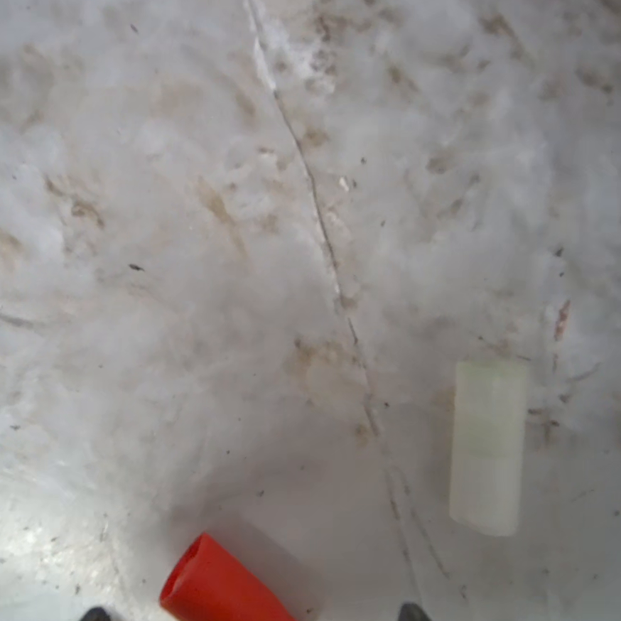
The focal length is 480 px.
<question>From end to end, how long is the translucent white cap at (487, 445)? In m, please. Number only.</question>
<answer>0.042</answer>
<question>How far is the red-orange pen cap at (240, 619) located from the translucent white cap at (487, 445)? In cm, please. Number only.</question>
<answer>7.1</answer>
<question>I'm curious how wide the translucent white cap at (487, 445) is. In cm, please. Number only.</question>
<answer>1.8</answer>
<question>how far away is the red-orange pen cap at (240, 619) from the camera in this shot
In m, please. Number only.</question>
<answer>0.110</answer>
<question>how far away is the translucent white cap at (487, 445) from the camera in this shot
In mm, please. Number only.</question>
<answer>117</answer>
